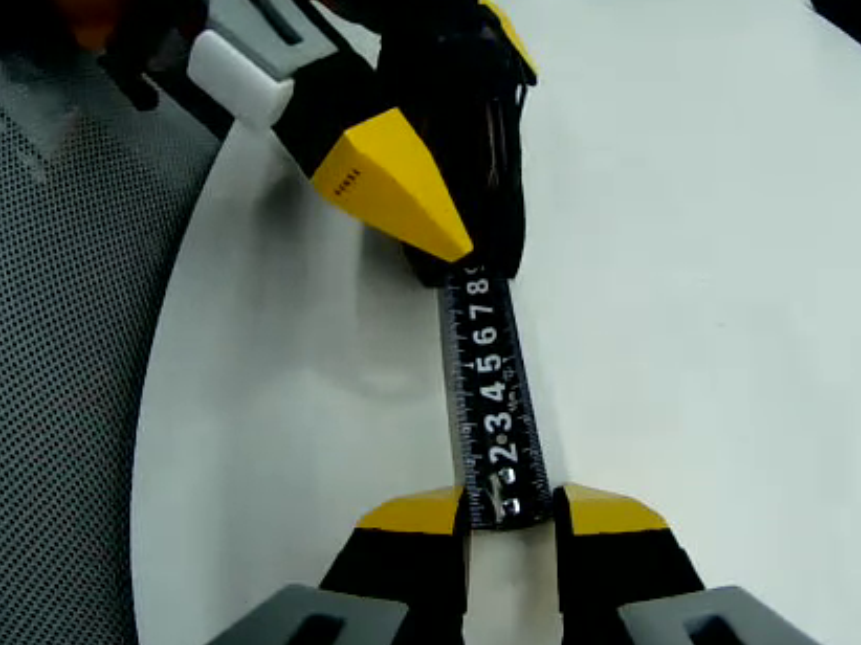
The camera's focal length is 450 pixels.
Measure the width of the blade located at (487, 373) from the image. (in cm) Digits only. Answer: 2.3
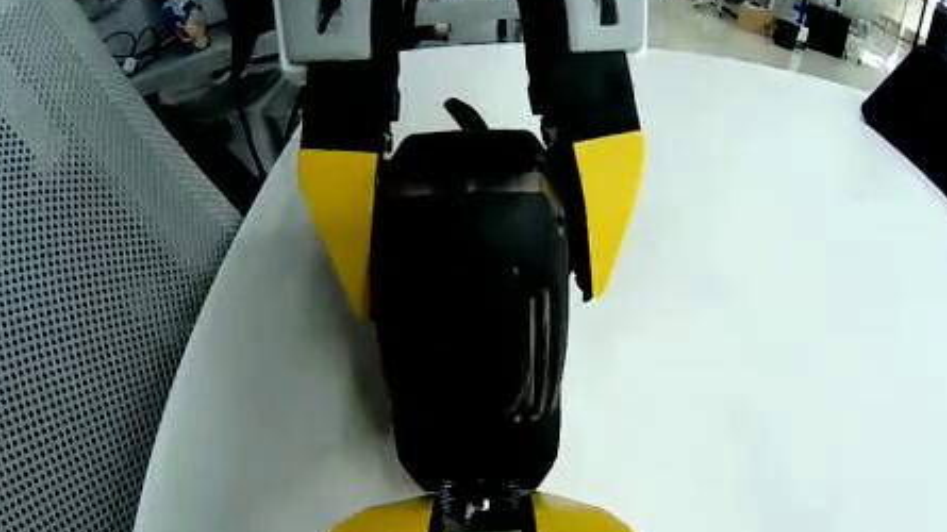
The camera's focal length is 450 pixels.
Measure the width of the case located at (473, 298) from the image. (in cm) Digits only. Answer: 4.4
